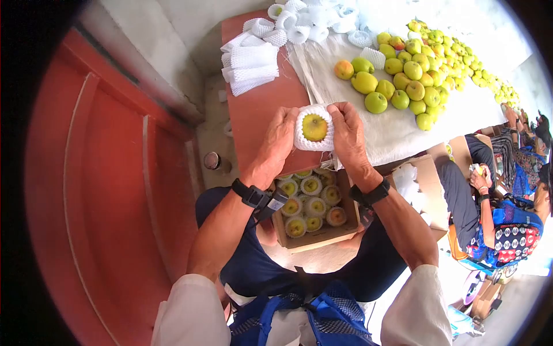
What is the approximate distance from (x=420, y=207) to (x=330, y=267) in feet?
1.888

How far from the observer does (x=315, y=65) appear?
1.518ft

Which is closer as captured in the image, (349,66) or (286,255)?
(349,66)

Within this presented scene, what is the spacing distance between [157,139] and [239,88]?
0.377 m

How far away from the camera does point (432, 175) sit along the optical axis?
0.630 metres

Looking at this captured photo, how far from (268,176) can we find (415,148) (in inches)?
17.10

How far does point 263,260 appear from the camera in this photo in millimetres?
429

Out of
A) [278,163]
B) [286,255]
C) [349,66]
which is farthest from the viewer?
[286,255]

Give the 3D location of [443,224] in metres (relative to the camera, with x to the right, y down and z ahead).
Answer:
(0.723, 0.220, 0.598)

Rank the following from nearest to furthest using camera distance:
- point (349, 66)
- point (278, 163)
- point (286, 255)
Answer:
point (278, 163)
point (349, 66)
point (286, 255)

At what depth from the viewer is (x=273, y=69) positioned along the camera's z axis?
0.413 metres

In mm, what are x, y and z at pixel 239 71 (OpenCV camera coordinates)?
(-140, -282, 386)

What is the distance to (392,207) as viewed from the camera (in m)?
0.287

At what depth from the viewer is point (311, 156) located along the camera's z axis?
439 mm

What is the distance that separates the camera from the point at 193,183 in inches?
28.29

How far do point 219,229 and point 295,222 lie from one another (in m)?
0.384

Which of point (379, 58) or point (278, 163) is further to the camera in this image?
point (379, 58)

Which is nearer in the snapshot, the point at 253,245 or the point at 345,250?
the point at 253,245

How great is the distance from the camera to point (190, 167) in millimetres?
730

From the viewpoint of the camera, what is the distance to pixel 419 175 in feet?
2.397

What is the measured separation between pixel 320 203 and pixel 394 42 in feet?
2.260

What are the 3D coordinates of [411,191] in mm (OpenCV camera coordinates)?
(580, 60, 727)

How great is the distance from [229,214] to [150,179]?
14.14 inches
